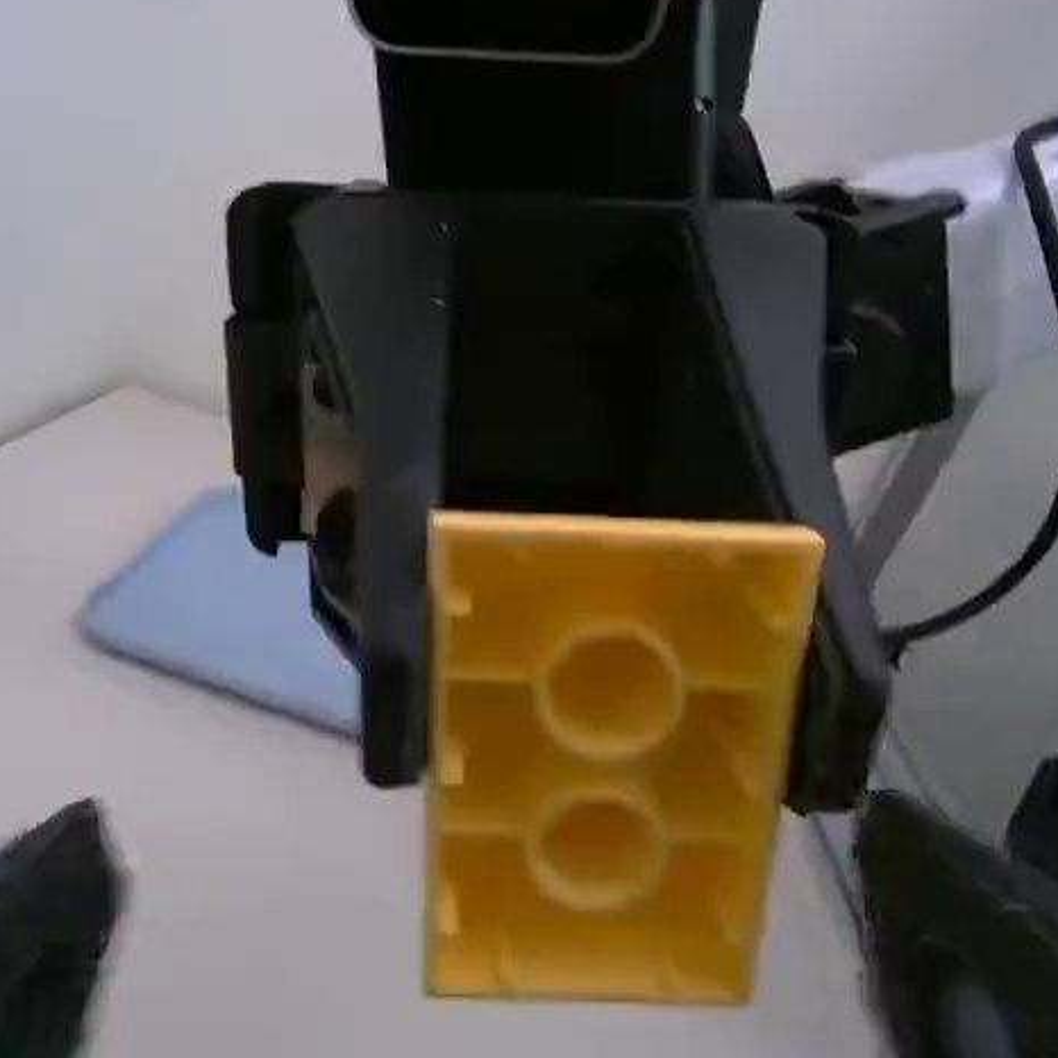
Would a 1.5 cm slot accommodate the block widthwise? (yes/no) No
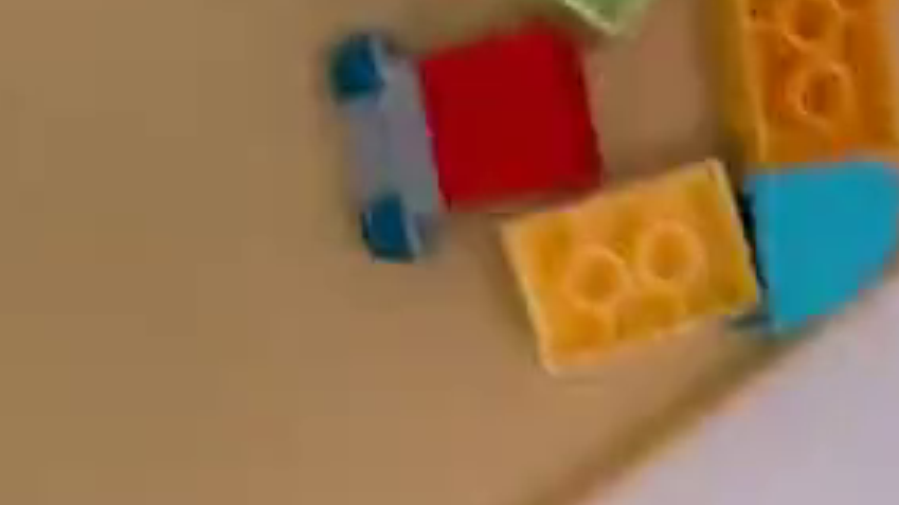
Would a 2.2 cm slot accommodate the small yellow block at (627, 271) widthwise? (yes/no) No
